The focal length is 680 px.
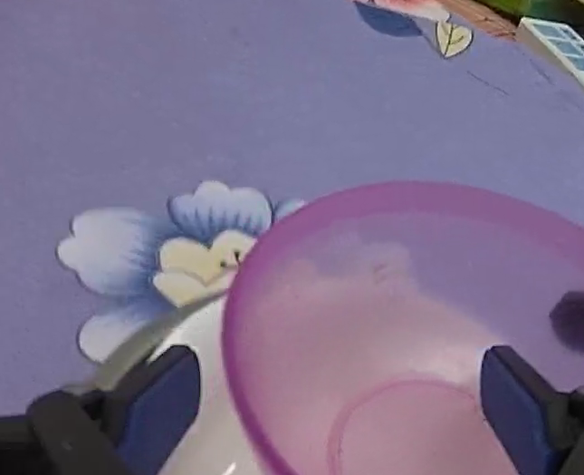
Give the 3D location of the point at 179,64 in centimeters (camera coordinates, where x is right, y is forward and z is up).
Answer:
(-7.0, 40.4, 10.5)

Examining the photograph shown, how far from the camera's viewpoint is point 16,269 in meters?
0.252

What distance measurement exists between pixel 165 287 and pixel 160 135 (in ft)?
0.365

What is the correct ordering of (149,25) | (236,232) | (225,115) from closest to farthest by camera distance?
1. (236,232)
2. (225,115)
3. (149,25)

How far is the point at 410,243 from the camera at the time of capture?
0.172 m

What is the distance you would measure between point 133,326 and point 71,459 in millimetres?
162

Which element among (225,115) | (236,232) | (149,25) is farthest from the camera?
(149,25)

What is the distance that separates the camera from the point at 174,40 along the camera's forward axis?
0.434 meters

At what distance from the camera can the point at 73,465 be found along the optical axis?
79 millimetres

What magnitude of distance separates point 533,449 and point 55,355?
0.568 ft

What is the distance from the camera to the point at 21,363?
0.717ft

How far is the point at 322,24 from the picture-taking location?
484mm

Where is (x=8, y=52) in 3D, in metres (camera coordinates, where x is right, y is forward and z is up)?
(-0.182, 0.390, 0.113)

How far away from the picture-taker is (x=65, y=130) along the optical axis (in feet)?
1.085

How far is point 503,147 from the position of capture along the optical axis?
14.99 inches

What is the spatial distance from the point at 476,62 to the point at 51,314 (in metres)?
0.357

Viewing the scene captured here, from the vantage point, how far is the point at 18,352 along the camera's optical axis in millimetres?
222

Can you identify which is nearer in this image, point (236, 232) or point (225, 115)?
point (236, 232)

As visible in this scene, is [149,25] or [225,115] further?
[149,25]

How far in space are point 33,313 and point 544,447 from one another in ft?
0.637

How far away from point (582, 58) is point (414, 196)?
0.616 meters

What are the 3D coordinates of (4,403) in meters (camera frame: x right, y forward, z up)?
(-0.095, 0.204, -0.055)
